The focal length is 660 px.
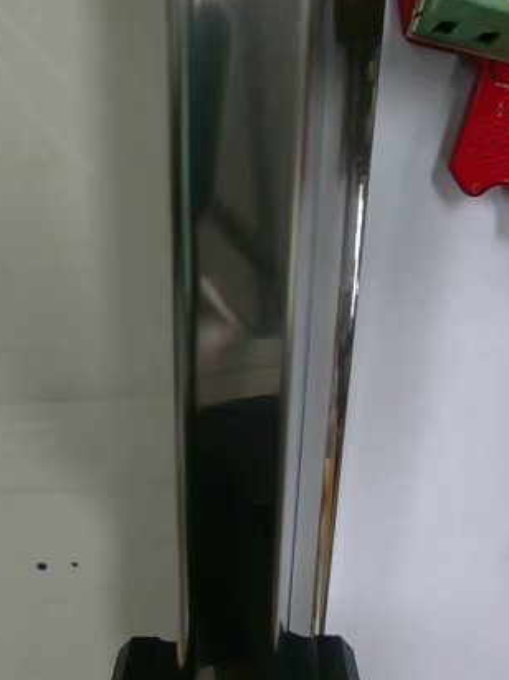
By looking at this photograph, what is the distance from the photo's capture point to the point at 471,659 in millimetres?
143

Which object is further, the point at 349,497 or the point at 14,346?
the point at 349,497

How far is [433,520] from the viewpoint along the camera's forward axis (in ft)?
0.419

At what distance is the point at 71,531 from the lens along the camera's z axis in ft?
0.393

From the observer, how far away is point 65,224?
0.099 m

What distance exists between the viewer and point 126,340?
0.107 meters

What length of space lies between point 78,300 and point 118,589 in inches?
2.35

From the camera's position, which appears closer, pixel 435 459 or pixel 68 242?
pixel 68 242

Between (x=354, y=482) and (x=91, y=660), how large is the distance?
6.6 centimetres

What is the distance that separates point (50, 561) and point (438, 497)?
7.5cm

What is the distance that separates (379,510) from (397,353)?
33mm

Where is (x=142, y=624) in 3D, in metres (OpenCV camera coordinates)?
(-0.023, 0.057, 0.131)

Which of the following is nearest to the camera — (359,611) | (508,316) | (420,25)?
(420,25)

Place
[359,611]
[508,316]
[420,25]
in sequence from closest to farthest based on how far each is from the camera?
[420,25]
[508,316]
[359,611]

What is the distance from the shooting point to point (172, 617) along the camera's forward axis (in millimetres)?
131

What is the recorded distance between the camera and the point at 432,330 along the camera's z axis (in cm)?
11.2

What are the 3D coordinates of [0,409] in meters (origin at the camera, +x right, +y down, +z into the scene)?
(-0.042, 0.012, 0.108)

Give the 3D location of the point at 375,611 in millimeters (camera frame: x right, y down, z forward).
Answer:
(25, 56, 135)

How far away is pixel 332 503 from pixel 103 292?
59 mm

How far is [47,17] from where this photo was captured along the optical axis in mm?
88

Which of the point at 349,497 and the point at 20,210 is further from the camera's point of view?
the point at 349,497

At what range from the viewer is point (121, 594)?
0.127 meters

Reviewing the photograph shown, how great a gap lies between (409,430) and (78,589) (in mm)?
70
